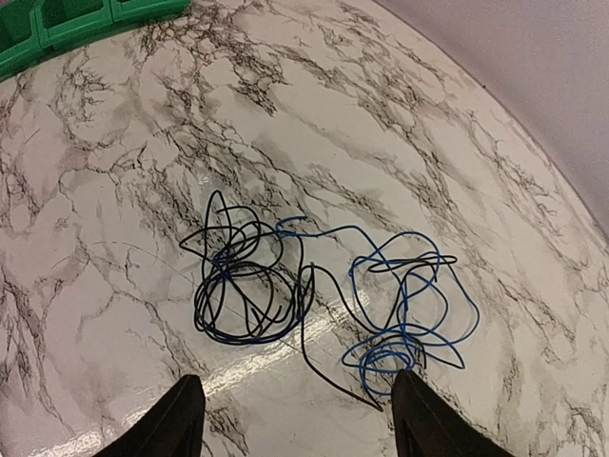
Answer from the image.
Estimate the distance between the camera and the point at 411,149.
32.7 centimeters
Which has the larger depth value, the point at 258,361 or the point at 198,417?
the point at 258,361
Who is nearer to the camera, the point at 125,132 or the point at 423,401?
the point at 423,401
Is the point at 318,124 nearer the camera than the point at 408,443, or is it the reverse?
the point at 408,443
